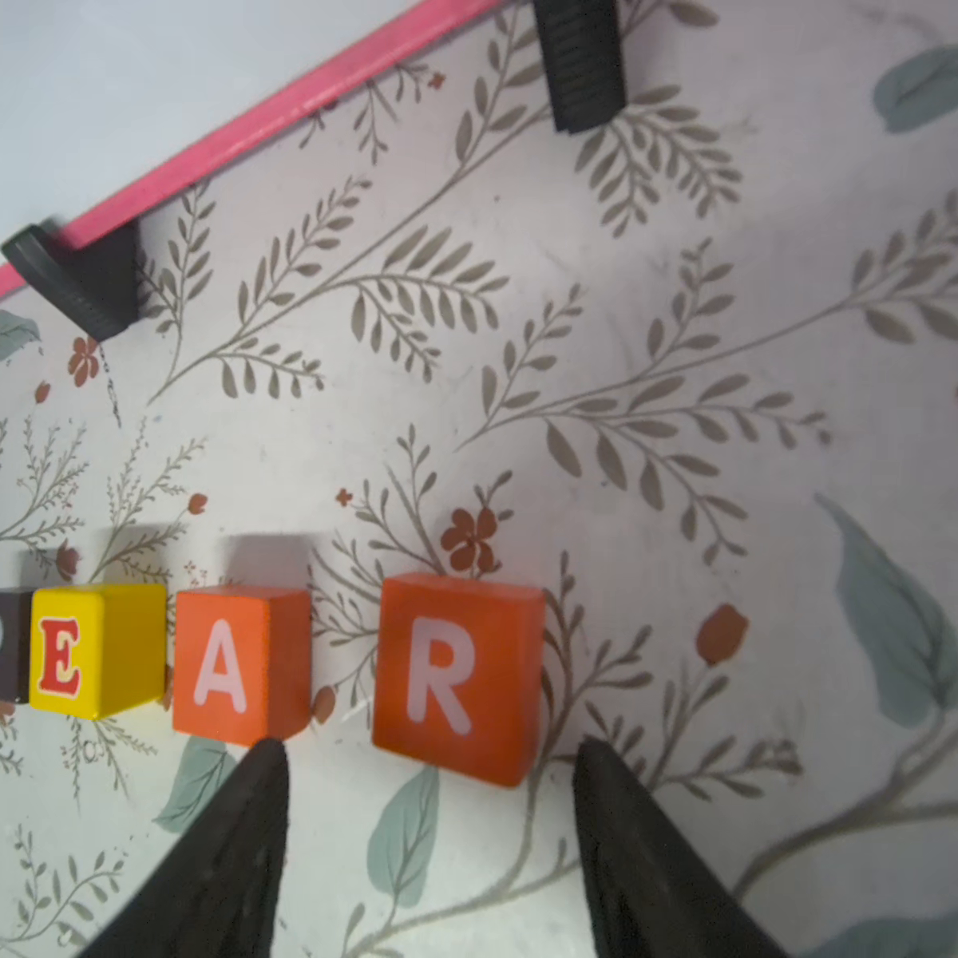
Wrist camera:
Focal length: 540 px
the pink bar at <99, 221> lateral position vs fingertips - Left by 86 mm
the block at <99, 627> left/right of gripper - Left
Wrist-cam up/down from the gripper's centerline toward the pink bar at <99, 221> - Up
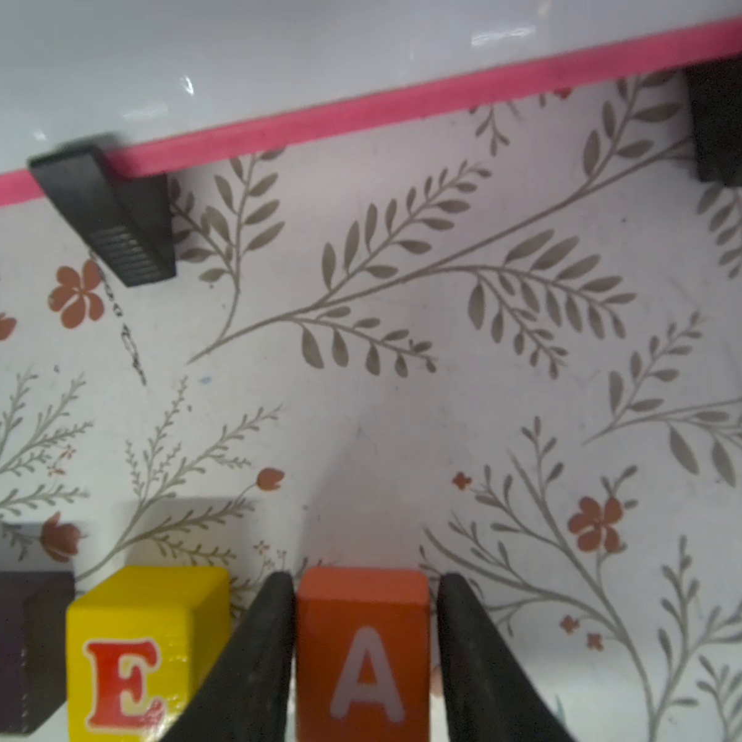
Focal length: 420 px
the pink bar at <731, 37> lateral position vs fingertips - Right by 68 mm
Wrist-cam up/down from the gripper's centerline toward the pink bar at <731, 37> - Up
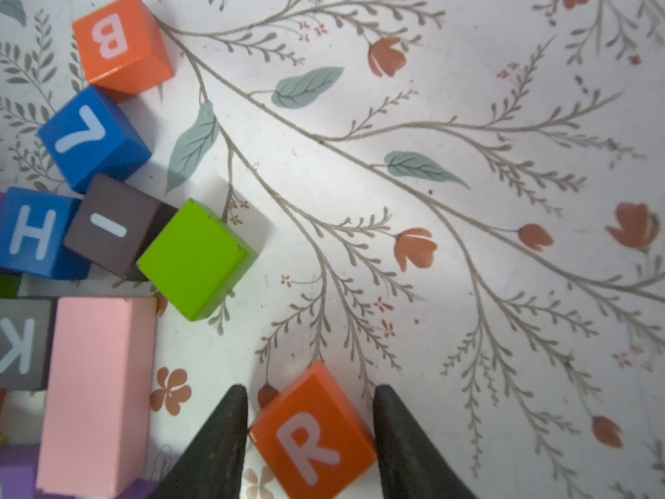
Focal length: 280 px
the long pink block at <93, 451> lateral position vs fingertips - Left by 72 mm
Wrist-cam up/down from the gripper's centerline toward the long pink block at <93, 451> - Down
